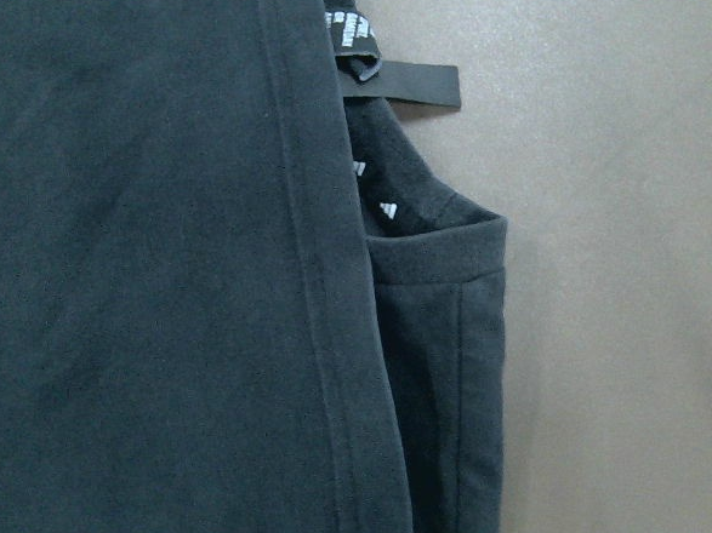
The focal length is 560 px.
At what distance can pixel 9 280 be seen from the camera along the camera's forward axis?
18.2cm

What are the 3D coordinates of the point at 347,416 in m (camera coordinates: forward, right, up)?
(0.161, -0.002, -0.043)

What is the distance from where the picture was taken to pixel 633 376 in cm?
16.8

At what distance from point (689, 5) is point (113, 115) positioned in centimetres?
20.4

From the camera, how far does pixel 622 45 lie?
0.194 meters

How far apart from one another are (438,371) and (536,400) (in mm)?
33

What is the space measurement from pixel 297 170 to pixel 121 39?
8.2 cm

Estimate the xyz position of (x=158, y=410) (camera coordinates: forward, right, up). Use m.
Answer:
(0.168, -0.059, -0.043)

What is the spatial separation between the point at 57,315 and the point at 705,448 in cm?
20.1

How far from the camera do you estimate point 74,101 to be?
0.195 metres

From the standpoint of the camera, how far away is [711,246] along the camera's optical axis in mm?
176

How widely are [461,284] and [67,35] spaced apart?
163 mm

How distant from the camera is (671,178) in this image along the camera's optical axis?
182 millimetres

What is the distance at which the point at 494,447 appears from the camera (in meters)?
0.159

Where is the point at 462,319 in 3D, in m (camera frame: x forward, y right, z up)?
(0.162, 0.031, -0.015)

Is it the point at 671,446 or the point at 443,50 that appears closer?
the point at 671,446

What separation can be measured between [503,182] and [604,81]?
0.167 feet

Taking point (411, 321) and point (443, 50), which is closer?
point (411, 321)

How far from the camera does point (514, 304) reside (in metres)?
0.176

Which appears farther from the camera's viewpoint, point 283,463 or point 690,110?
point 690,110

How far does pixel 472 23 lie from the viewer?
20.0cm
